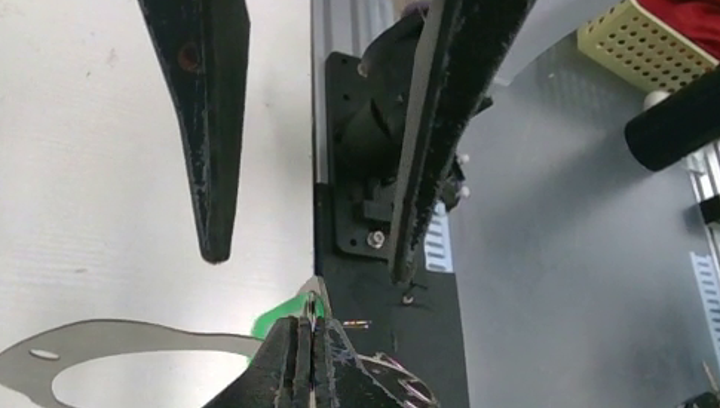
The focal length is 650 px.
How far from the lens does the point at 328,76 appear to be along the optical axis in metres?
0.584

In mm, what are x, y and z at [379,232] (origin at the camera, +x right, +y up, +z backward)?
(15, -24, -533)

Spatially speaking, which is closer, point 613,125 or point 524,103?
point 524,103

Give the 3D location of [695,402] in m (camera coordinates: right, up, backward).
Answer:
(0.331, -0.197, -0.639)

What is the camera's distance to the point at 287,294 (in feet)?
1.566

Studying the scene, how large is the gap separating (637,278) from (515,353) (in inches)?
7.99

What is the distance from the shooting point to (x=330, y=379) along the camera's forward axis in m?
0.101

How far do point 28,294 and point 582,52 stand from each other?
67.7 centimetres

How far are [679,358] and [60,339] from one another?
23.11 inches

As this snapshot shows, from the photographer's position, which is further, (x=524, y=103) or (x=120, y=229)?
(x=524, y=103)

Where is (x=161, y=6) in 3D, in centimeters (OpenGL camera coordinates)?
(-4.0, 3.9, -12.9)

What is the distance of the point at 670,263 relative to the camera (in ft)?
2.370

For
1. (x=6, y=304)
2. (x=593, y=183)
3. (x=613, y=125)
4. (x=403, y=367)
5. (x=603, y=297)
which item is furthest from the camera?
(x=613, y=125)

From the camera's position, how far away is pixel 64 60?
47.1cm

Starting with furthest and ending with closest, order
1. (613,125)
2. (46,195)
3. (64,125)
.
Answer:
(613,125) > (64,125) > (46,195)

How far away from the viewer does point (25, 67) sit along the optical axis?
1.488ft

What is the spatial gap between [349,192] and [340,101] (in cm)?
8.8

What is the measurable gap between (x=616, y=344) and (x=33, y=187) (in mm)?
530

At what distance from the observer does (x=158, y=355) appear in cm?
41.0

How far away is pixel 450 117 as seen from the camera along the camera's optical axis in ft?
0.459

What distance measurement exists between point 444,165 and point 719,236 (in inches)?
30.14

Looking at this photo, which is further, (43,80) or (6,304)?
(43,80)

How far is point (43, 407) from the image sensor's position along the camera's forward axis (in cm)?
36.4
